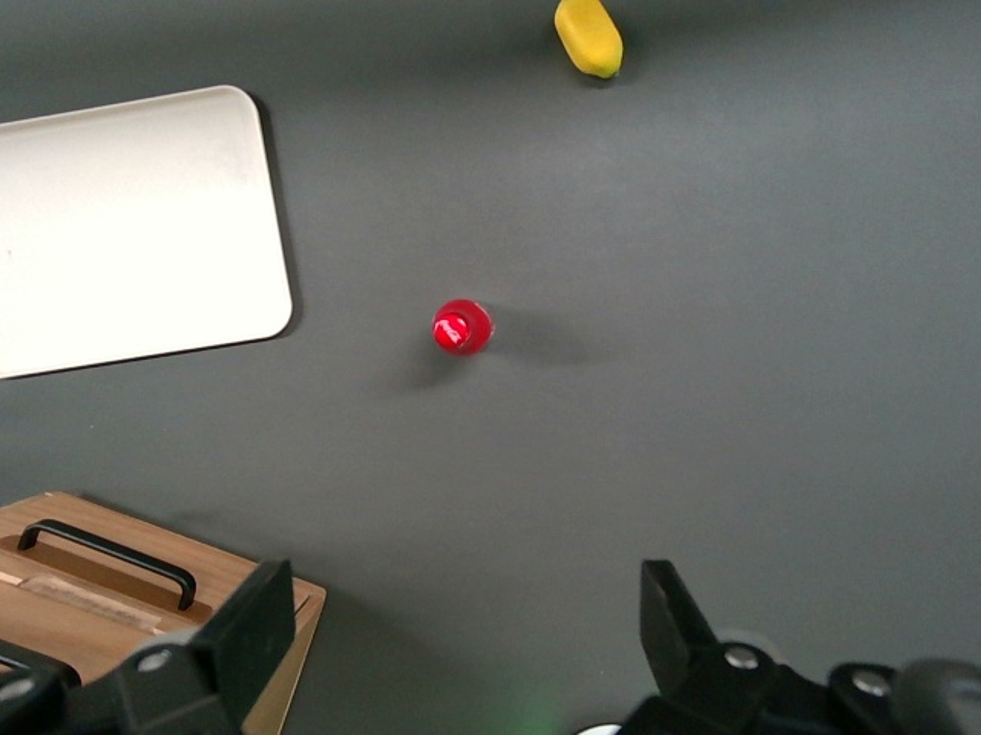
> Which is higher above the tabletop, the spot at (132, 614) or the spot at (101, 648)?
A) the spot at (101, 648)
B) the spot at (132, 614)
A) the spot at (101, 648)
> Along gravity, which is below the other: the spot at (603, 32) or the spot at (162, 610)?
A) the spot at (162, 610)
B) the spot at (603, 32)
B) the spot at (603, 32)
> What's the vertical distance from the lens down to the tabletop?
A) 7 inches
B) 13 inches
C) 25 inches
C) 25 inches
